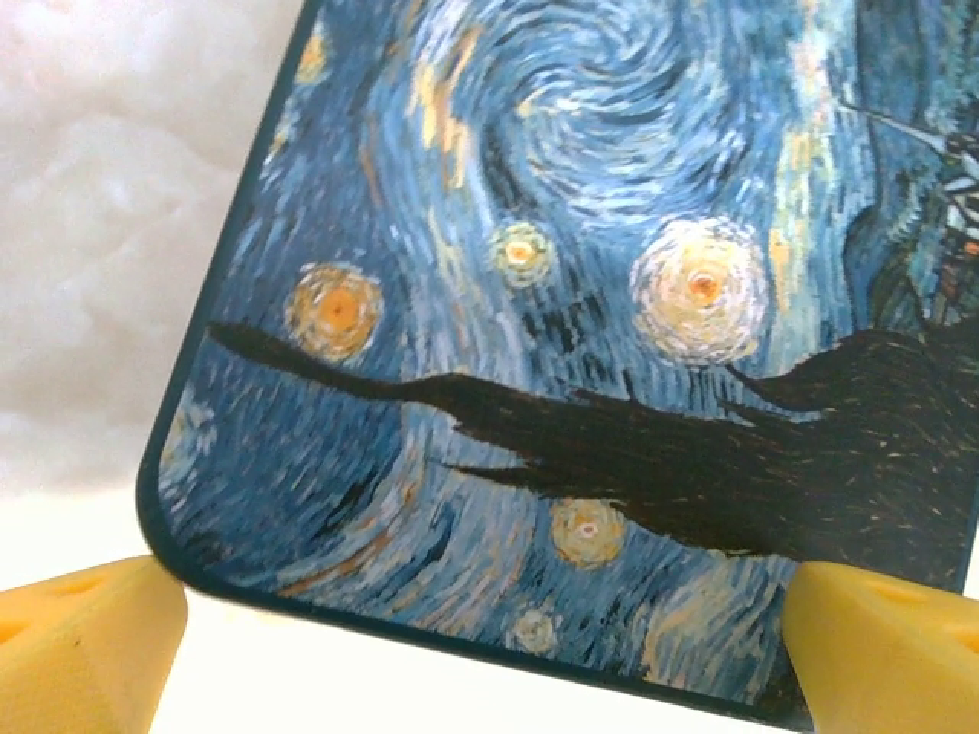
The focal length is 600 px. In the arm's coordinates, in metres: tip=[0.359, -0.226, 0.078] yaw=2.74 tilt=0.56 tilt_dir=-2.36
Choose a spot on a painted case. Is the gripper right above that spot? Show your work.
Painted case: at (612, 306)
Where the gripper would land: (484, 591)
Error right in the image: about 0.019 m
Error up in the image: about 0.045 m
Image right, in the arm's axes = (cos(yaw), sin(yaw)) = (cos(2.74), sin(2.74)) = (-0.920, 0.391)
Image up, in the arm's axes = (-sin(yaw), cos(yaw)) = (-0.391, -0.920)
Move = error right * image right + error up * image up = 0.019 * (-0.920, 0.391) + 0.045 * (-0.391, -0.920) = (-0.035, -0.034) m
Goal = tip + move = (0.359, -0.226) + (-0.035, -0.034) = (0.324, -0.260) m
Length of the move = sqrt((-0.035)^2 + (-0.034)^2) = 0.049 m
Lined up (within 0.02 m)? 0.049 >= 0.02, so no
